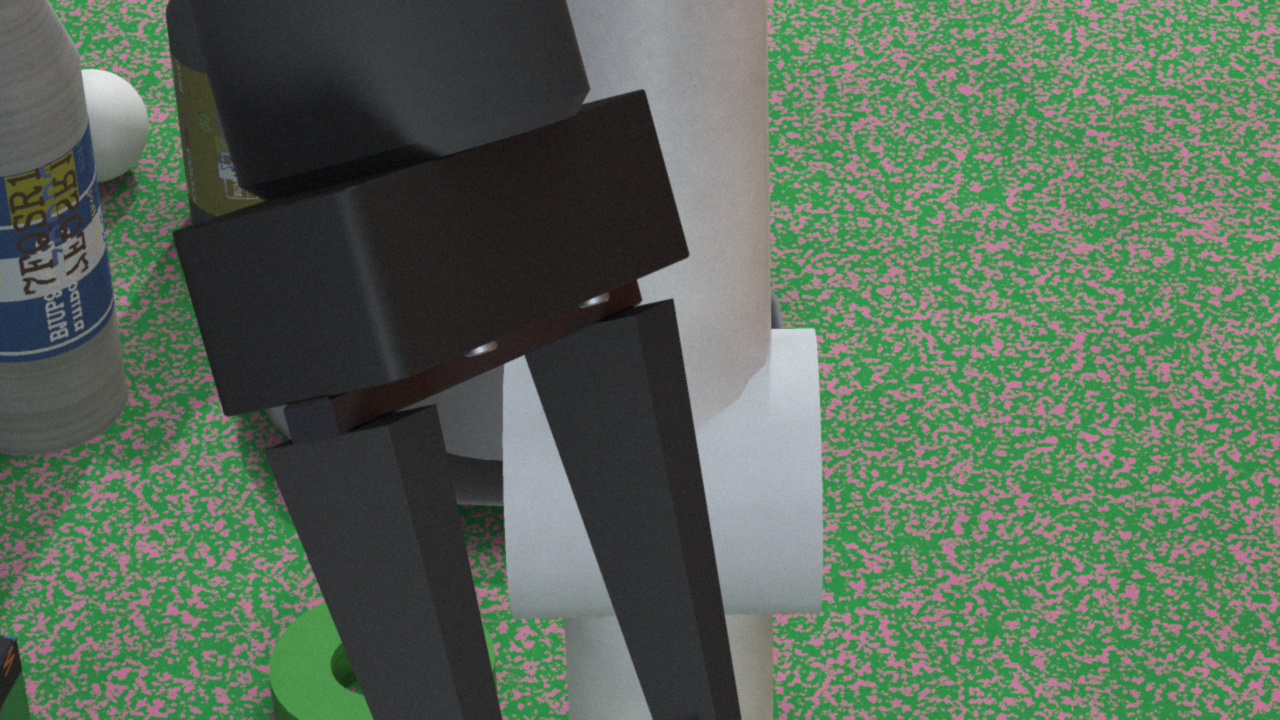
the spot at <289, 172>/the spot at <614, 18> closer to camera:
The spot at <289, 172>.
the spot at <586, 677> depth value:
960 millimetres.
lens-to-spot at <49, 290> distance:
1188 millimetres.
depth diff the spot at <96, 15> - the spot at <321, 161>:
936 millimetres.
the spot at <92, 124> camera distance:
1329 millimetres.
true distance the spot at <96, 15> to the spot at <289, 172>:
954 millimetres.
